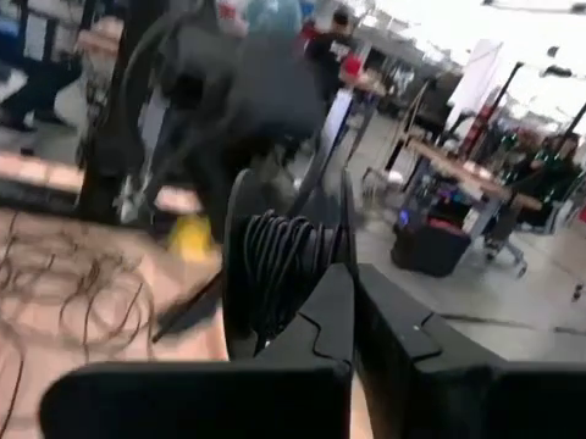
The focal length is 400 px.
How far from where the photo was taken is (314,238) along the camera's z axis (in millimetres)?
123

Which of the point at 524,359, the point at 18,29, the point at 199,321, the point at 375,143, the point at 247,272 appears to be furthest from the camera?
the point at 375,143

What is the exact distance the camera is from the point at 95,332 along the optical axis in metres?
0.455

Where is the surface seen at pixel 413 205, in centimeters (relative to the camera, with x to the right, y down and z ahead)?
(110.0, -12.9, 353.5)

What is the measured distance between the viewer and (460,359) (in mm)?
57

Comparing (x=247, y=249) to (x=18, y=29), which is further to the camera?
(x=18, y=29)

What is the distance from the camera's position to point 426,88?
147.26 inches

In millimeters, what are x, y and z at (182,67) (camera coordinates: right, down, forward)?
(-75, -104, 270)

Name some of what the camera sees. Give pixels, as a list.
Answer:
- wire [281,264]

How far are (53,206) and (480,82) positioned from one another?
12.926ft

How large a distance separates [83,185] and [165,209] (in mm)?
145

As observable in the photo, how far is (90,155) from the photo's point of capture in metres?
0.587

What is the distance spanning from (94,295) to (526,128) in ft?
12.066

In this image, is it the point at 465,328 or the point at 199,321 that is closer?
the point at 199,321

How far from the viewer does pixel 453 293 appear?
2.889 m

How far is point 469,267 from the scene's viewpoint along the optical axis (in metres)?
3.475

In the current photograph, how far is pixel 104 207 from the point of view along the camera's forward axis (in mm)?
626

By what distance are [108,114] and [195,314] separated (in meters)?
0.434
